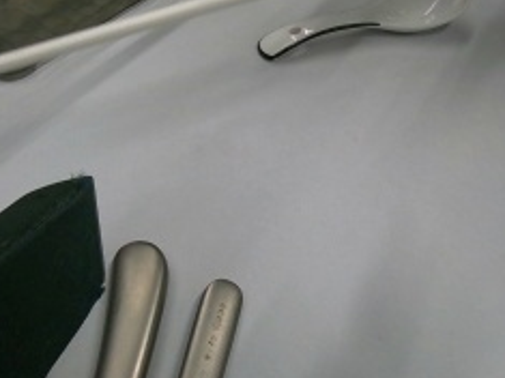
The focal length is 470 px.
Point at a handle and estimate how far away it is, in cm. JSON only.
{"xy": [140, 265], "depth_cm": 15.5}
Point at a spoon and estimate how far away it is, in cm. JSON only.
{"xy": [430, 3], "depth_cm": 27.9}
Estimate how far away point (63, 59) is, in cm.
22.9
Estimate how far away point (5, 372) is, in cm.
6.1
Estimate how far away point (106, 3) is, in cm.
24.3
